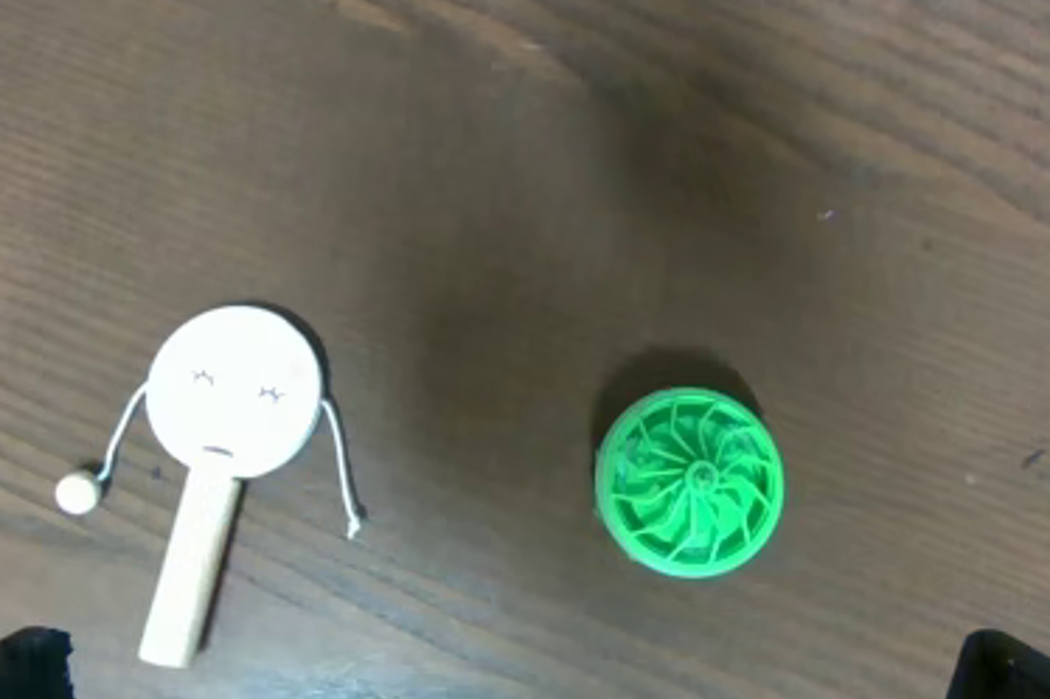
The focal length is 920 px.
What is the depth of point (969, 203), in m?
0.29
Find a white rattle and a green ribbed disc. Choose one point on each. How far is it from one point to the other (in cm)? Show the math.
White rattle: pixel (240, 400), depth ≈ 26.4 cm
Green ribbed disc: pixel (689, 453), depth ≈ 24.9 cm
Gap across the image ≈ 12.8 cm
Depth gap = 26.4 - 24.9 = 1.5 cm
Straight-line distance = √(gap across the image² + depth gap²) = √(12.8² + 1.5²) = 12.9 cm
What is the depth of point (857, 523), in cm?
27.3
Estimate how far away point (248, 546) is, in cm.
26.6
